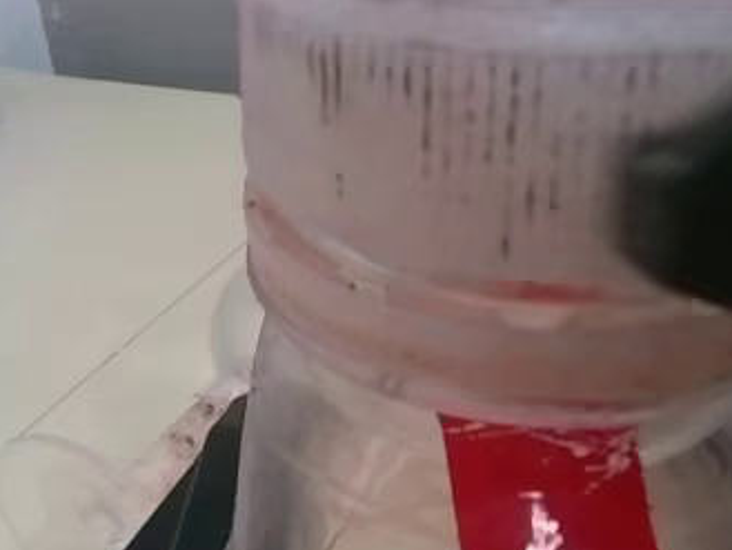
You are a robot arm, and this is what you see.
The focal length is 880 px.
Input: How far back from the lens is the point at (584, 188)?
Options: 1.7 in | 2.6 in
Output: 2.6 in
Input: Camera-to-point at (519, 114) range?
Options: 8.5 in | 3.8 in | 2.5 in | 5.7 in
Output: 2.5 in
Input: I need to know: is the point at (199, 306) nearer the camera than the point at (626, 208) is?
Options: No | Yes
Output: No
